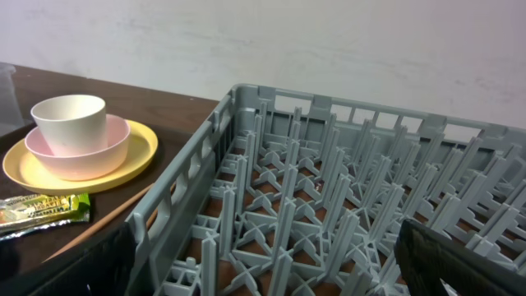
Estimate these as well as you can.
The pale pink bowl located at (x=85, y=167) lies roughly 31 cm from the fingertips.
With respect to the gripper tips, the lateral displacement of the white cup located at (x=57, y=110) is 26 cm to the left.
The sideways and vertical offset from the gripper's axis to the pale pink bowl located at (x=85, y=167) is 22 cm to the left and 9 cm down.
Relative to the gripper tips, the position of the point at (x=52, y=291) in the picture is lower.
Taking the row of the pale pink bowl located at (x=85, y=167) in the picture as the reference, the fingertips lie below it.
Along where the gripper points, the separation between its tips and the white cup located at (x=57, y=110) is 25 cm.
